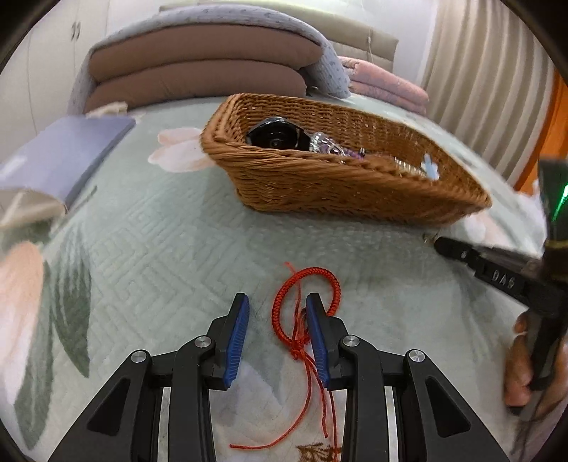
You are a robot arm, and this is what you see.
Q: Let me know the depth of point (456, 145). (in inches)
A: Roughly 27.2 inches
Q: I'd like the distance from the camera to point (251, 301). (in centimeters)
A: Roughly 12.3 centimeters
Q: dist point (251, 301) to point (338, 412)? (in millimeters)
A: Roughly 80 millimeters
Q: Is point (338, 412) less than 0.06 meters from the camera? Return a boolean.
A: False
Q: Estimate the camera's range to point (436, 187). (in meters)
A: Roughly 0.129 meters
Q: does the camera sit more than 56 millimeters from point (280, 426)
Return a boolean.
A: True
